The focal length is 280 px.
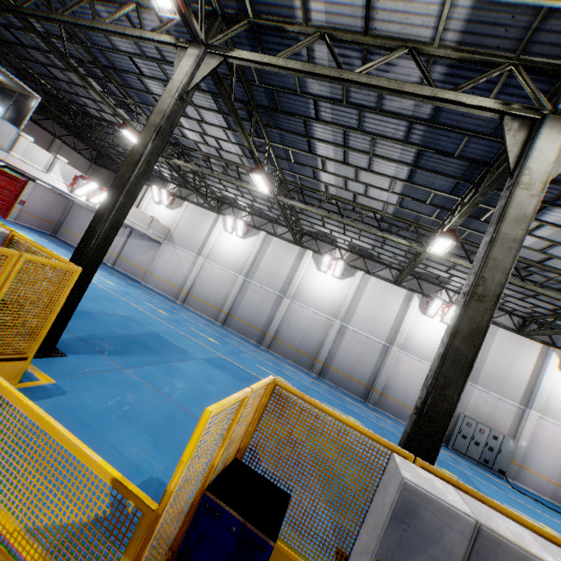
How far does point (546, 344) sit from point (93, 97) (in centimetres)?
2969

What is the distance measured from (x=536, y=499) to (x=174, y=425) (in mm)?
19608

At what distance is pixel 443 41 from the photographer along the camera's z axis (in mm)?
5449

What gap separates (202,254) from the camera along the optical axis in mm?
22812

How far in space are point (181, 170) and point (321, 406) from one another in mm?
20920

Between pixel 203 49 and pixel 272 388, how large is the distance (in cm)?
781

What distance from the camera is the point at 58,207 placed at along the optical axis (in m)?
26.7

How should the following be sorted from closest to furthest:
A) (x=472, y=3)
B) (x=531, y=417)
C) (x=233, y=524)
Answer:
(x=233, y=524) → (x=472, y=3) → (x=531, y=417)

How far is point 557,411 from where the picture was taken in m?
16.0

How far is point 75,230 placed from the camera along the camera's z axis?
2683 cm

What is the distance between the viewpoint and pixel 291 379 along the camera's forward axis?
1491cm

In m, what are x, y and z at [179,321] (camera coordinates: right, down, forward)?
(-5.79, 2.33, 16.05)

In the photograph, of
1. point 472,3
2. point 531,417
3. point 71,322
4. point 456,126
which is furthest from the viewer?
point 531,417

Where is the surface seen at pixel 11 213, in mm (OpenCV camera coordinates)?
(-22583, -5637, 23578)

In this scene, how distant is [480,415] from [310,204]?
16070 mm

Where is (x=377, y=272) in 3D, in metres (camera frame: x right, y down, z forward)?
(6.84, -0.59, 19.81)

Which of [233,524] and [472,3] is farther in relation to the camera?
[472,3]

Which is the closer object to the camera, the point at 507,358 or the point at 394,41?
the point at 394,41

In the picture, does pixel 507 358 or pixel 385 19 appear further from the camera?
pixel 507 358

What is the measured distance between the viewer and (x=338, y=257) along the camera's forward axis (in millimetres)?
20625

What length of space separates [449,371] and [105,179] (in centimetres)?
3227

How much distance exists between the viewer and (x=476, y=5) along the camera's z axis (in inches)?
187

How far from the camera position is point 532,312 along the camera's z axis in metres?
16.0
